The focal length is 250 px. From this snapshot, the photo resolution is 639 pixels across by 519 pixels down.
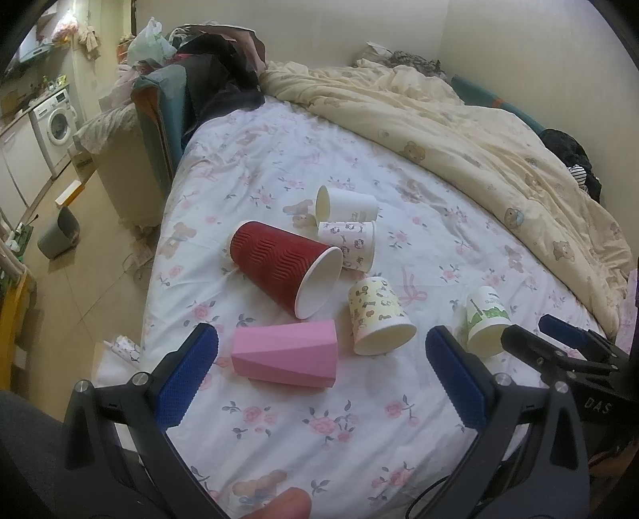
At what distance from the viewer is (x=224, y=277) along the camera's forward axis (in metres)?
0.29

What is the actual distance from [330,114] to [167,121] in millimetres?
456

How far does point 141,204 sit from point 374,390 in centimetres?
93.4

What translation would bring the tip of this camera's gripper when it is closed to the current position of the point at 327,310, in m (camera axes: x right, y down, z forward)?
(0.008, 0.030, 0.161)

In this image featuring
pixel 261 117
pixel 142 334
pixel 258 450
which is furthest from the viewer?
pixel 261 117

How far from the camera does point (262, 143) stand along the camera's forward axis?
505 mm

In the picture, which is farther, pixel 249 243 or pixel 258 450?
pixel 249 243

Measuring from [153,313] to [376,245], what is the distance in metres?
0.32

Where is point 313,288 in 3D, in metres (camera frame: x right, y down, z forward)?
(-0.009, 0.037, 0.280)

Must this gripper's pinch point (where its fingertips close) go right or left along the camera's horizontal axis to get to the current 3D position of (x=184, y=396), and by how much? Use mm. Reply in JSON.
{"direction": "left", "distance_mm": 53}

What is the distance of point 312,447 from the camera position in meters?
0.18

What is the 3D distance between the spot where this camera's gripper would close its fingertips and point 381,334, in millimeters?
125

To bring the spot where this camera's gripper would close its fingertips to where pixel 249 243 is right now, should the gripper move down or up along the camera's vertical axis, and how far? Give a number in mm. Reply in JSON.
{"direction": "up", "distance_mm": 50}

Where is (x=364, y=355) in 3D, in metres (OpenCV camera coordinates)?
(0.048, 0.110, 0.257)

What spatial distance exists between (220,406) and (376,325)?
174 mm

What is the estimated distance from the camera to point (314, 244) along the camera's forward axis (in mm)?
256

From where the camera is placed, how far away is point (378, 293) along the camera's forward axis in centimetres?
25.5

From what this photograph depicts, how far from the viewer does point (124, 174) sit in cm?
59.1

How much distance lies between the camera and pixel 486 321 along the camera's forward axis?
0.24 metres

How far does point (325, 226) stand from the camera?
30.8 cm

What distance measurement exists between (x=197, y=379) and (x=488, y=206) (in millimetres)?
584

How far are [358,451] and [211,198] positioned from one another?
1.333 ft

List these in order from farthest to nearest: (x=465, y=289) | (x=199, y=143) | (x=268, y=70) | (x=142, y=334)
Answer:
(x=268, y=70)
(x=199, y=143)
(x=465, y=289)
(x=142, y=334)

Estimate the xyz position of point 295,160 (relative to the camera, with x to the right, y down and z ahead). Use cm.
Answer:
(-5.3, -19.9, 48.3)

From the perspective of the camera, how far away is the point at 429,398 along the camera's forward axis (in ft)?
0.74

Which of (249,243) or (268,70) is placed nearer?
(249,243)

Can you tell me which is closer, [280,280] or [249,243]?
[280,280]
